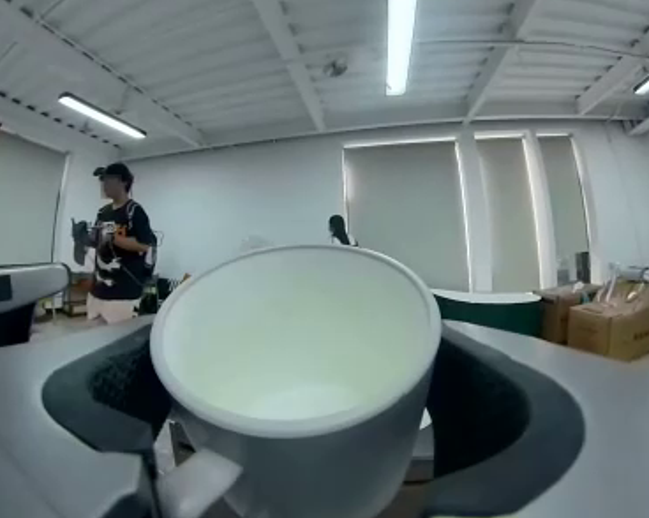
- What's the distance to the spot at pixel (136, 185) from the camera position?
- about 427.6 cm
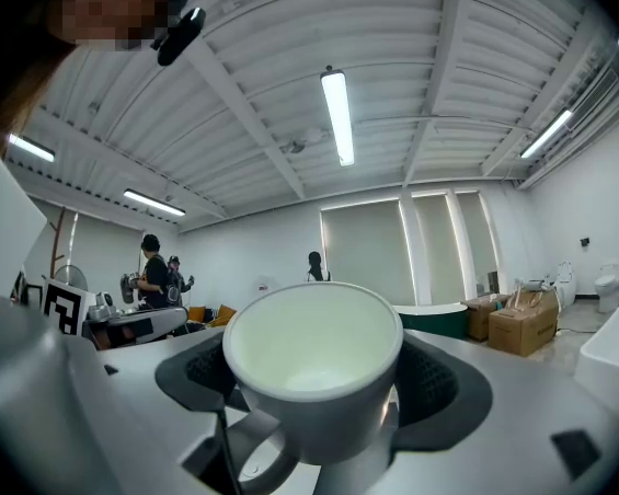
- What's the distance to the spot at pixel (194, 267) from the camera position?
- about 415.3 cm
